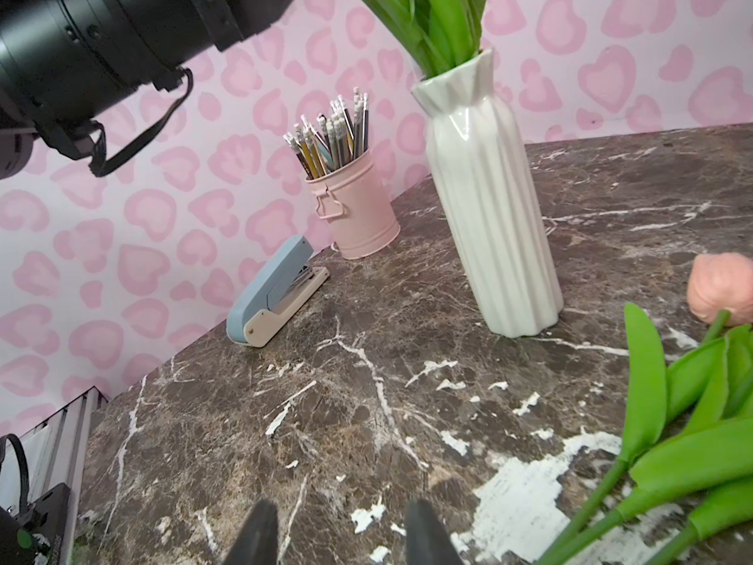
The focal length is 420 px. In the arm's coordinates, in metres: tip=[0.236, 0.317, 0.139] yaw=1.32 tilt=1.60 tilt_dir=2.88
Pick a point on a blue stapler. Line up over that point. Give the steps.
Blue stapler: pixel (285, 283)
Going straight down, the gripper lands: below the picture
Offset right in the picture: about -0.119 m
Offset up in the picture: about 0.403 m
Picture right, in the arm's axes = (cos(yaw), sin(yaw)) = (cos(1.32), sin(1.32)) = (0.248, 0.969)
Picture up, in the arm's axes = (-sin(yaw), cos(yaw)) = (-0.969, 0.248)
Move = offset right * picture right + offset up * picture up = -0.119 * (0.248, 0.969) + 0.403 * (-0.969, 0.248) = (-0.420, -0.015) m
New position = tip + move = (0.236, 0.317) + (-0.420, -0.015) = (-0.184, 0.302) m
Length of the move = sqrt((-0.420)^2 + (-0.015)^2) = 0.420 m
Lined up before moving (within 0.02 m)? 0.420 >= 0.02, so no
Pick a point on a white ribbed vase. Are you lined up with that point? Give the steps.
White ribbed vase: pixel (474, 138)
Going straight down, the gripper lands: below the picture
Offset right in the picture: about 0.094 m
Offset up in the picture: about 0.198 m
Picture right, in the arm's axes = (cos(yaw), sin(yaw)) = (cos(1.32), sin(1.32)) = (0.248, 0.969)
Picture up, in the arm's axes = (-sin(yaw), cos(yaw)) = (-0.969, 0.248)
Move = offset right * picture right + offset up * picture up = 0.094 * (0.248, 0.969) + 0.198 * (-0.969, 0.248) = (-0.169, 0.140) m
New position = tip + move = (0.236, 0.317) + (-0.169, 0.140) = (0.067, 0.457) m
Length of the move = sqrt((-0.169)^2 + 0.140^2) = 0.219 m
Lined up (within 0.02 m)? 0.219 >= 0.02, so no
